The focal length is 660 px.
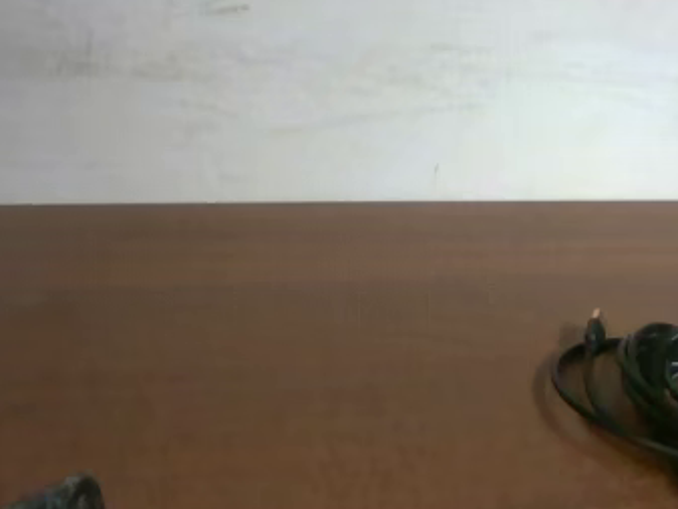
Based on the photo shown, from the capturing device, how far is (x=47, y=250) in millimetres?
544

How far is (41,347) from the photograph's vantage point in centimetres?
43.0

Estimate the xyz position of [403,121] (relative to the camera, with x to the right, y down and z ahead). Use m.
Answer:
(0.060, -0.122, 0.603)

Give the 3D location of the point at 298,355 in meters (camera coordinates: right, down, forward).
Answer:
(-0.024, 0.064, 0.418)

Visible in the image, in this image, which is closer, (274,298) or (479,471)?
(479,471)

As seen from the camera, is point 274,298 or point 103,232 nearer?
point 274,298

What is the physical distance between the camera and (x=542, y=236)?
566 millimetres

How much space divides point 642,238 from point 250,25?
387mm

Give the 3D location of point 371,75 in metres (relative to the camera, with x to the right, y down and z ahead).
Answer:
(0.030, -0.157, 0.585)

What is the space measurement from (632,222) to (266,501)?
445 millimetres

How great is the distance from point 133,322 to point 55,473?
13.4 centimetres

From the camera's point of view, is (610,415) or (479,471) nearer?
(479,471)

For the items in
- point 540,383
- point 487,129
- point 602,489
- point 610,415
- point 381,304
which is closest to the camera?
point 602,489

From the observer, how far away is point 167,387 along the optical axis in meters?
0.393

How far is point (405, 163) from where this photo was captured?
0.621 m

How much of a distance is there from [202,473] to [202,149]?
0.348 meters

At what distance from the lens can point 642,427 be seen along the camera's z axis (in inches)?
13.69

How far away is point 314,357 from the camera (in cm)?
41.5

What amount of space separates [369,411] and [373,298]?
0.397 ft

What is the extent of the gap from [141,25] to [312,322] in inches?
11.56

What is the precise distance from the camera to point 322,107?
0.596 meters

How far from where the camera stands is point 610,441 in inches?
13.42

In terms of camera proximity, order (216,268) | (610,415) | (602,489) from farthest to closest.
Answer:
(216,268) > (610,415) > (602,489)
